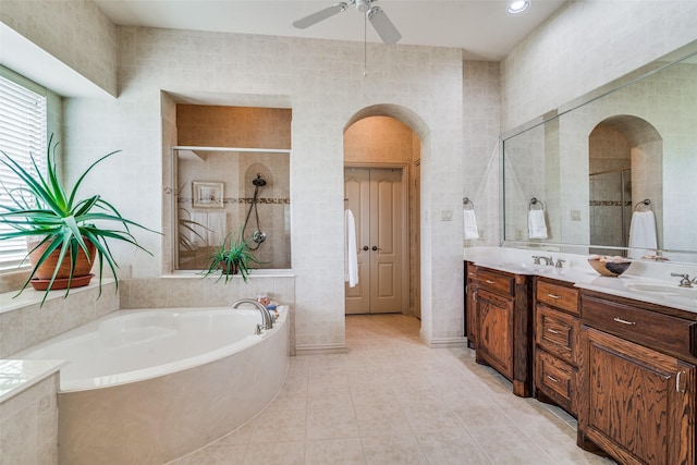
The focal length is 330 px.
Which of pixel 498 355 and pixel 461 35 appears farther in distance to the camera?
pixel 461 35

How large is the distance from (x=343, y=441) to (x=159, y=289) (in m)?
2.07

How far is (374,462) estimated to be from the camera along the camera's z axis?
1631mm

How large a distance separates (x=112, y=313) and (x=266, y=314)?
1.43m

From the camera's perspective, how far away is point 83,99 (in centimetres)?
280

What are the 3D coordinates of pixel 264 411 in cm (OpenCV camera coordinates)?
(-54, 114, 209)

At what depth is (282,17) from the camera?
2738 millimetres

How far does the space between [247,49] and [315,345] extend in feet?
9.10

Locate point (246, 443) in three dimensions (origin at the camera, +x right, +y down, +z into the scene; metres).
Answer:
(-0.55, 1.14, 1.77)

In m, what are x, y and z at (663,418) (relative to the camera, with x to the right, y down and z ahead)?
(1.25, 0.74, 1.30)

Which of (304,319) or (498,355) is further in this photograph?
(304,319)

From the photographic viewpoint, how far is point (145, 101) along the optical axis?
2.87 m

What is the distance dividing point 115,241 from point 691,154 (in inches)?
158

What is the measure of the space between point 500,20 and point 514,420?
306 cm

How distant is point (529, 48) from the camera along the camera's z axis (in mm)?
3012

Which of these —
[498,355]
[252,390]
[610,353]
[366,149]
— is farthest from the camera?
[366,149]

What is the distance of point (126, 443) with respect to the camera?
61.5 inches

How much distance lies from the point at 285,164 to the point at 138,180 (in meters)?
1.30

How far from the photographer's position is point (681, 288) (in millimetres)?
1642

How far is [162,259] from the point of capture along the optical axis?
2922 millimetres

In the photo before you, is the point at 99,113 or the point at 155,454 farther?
the point at 99,113

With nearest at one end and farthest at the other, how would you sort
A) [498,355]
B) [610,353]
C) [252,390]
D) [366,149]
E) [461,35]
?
[610,353] → [252,390] → [498,355] → [461,35] → [366,149]

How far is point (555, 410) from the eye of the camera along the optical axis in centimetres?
208
